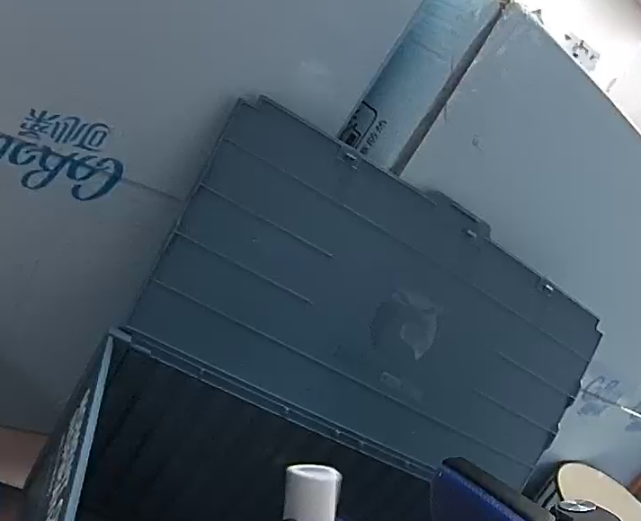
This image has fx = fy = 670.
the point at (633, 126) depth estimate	305 mm
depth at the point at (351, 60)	255 mm
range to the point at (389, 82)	269 mm
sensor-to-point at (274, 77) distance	246 mm
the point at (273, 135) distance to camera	243 mm
